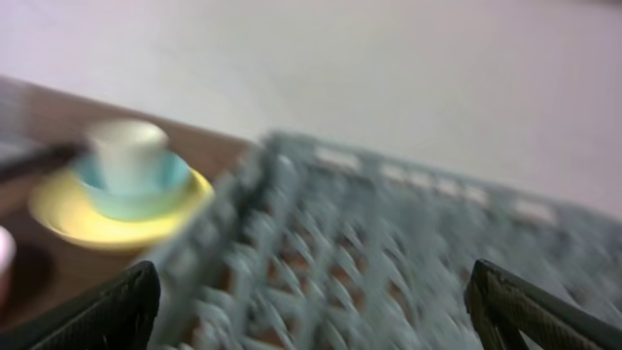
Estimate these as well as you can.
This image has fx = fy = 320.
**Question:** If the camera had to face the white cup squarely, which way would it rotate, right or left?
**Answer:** Left

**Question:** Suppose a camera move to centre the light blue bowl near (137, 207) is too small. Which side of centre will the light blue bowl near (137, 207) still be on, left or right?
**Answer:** Left

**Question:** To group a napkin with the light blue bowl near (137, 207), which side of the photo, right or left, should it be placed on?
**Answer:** Left

